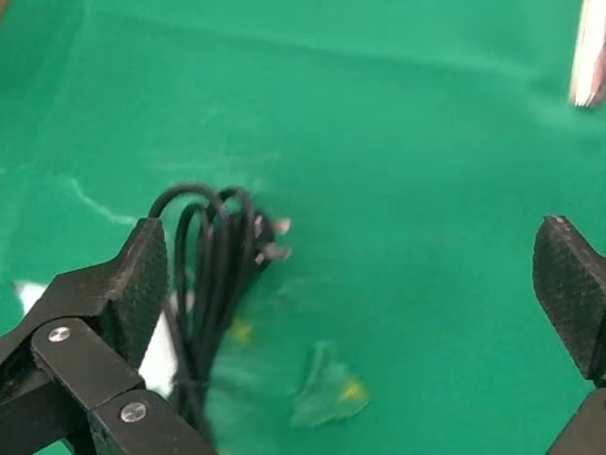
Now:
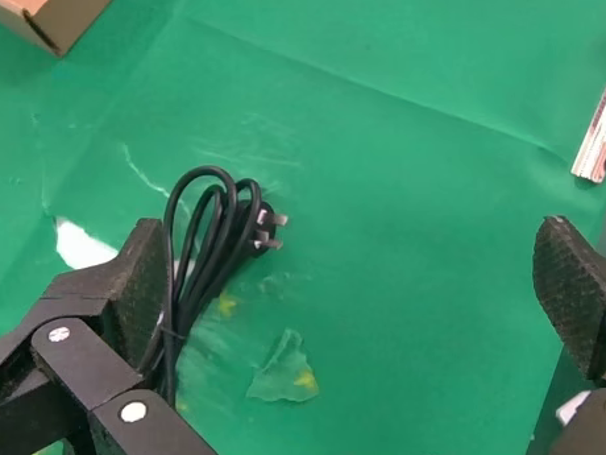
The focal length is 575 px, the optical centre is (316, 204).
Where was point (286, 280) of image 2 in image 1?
[300, 288]
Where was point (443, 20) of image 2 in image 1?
out of view
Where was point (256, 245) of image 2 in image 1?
[258, 261]
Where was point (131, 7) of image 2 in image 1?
[30, 13]
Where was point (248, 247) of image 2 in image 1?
[252, 265]
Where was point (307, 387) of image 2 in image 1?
[355, 398]
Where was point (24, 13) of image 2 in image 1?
out of view
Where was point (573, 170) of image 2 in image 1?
[571, 97]
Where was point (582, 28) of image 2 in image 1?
out of view
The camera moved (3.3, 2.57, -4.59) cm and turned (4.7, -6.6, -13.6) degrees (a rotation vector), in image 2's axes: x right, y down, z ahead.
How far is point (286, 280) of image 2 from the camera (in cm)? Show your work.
Same point in image 1: (300, 288)
Lens distortion: small
With the camera's turn undone = (300, 288) rotated by (-4.7, 6.6, 13.6) degrees = (341, 338)
Disparity in y = 338 − 280 = 58 px
Pixels from centre = 338 − 204 = 134 px
Depth = (focal length × move down − pixels from centre × move ahead) ÷ disparity = (575 × 2.57 − 134 × (-4.59)) ÷ 58 = (1477.75 − (-615.06)) ÷ 58 = 2092.81 ÷ 58 = 36.1 cm
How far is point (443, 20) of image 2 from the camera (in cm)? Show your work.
Same point in image 1: out of view, so can't triangulate
Estimated depth ≈ 41.1 cm
